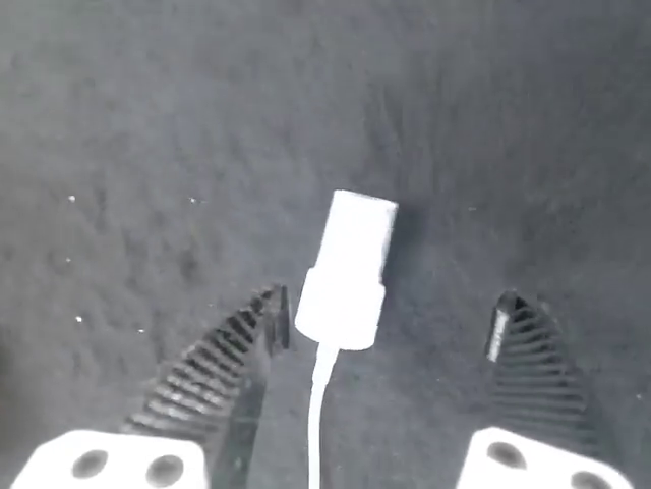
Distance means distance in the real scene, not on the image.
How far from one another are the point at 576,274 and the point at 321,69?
0.095 m

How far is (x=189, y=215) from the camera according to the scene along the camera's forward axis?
0.153 metres

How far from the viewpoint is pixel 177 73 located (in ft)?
0.478

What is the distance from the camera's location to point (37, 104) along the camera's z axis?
0.158 m

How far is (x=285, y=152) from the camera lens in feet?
0.468

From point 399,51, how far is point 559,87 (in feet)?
0.147

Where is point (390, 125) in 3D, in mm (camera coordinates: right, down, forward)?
(17, -35, 135)

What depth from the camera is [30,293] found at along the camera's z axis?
0.562ft

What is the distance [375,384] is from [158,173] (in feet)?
0.327

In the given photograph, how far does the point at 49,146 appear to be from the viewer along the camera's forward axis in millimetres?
159

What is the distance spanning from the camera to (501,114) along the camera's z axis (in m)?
0.129

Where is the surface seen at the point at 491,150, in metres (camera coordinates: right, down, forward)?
(0.045, -0.027, 0.131)

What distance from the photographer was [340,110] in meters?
0.137

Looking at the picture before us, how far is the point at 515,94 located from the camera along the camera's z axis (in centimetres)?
12.7

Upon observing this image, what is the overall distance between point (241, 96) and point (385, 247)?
6.5cm

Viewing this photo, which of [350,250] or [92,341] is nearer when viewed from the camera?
[350,250]

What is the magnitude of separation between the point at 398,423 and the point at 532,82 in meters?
0.111

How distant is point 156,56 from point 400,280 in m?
0.105

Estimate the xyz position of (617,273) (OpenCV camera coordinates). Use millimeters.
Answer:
(80, 8, 129)

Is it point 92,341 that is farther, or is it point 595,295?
point 92,341
